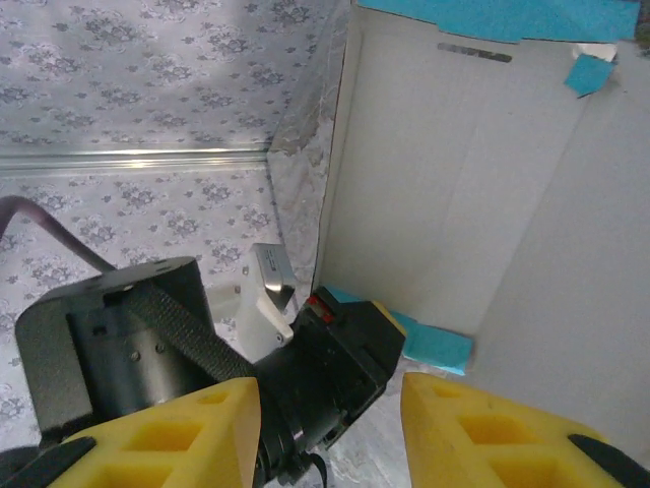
Question: Estimate the distance from the camera to point column 73, row 93. Report lengths in cm.
Answer: 51.3

Question: Work out how far point column 168, row 345 is from point column 231, row 350. Report lengths in cm.
Answer: 3.2

Question: How far away does point column 210, row 225 sit from the point where this was shot in cm?
Answer: 69.5

Question: How far off is point column 231, row 350 from whoever took this picture in cm?
Answer: 17.8

Question: Report the depth value at point column 187, row 121. Report lengths in cm.
Answer: 62.8

Question: Find the distance between point column 43, row 395 and the camera. Report lengths in cm.
Answer: 14.6

